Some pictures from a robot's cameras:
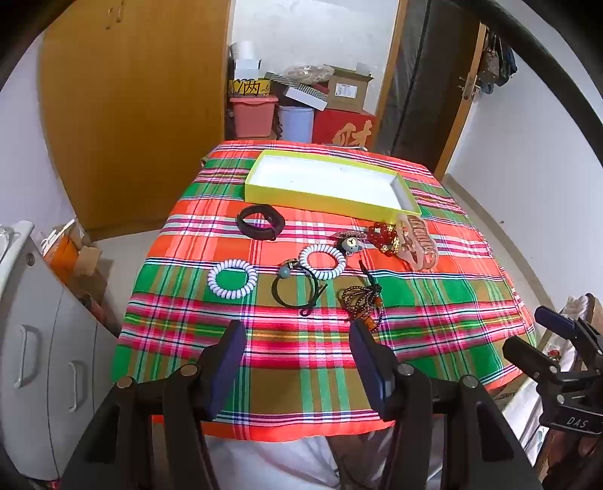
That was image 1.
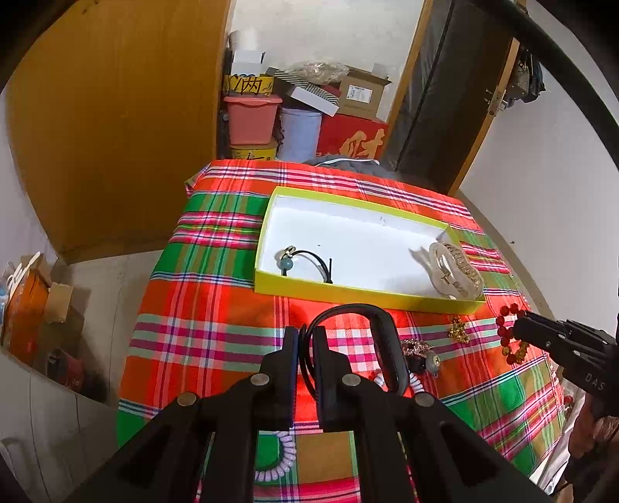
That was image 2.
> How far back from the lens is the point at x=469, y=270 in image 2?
24.8 centimeters
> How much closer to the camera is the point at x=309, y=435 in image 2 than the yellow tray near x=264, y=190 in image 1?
16.9 centimeters
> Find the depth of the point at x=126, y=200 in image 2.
61.1 centimeters
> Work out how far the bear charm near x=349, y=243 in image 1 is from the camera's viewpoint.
27.5 centimeters
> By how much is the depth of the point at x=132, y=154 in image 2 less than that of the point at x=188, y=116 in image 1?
12.7 centimeters
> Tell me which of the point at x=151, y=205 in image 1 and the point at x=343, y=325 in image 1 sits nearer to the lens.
the point at x=343, y=325 in image 1
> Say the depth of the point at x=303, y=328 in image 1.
21.9 centimeters
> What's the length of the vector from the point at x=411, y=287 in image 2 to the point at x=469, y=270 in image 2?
8.2 centimeters
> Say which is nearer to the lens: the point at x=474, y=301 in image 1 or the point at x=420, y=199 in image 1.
the point at x=474, y=301 in image 1
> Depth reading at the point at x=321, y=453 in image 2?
14.4 centimeters
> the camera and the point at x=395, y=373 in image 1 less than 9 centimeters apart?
yes
